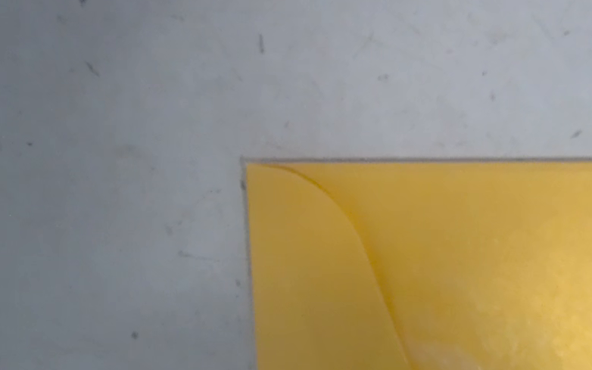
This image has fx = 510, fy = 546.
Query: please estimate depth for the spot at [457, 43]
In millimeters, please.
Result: 88 millimeters.
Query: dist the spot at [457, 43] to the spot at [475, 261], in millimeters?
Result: 37 millimeters.
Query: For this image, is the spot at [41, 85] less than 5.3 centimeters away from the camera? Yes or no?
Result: No.
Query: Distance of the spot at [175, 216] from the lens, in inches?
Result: 4.0 inches.
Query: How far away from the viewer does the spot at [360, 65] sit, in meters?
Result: 0.092 meters.
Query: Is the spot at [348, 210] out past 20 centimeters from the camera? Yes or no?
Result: No.
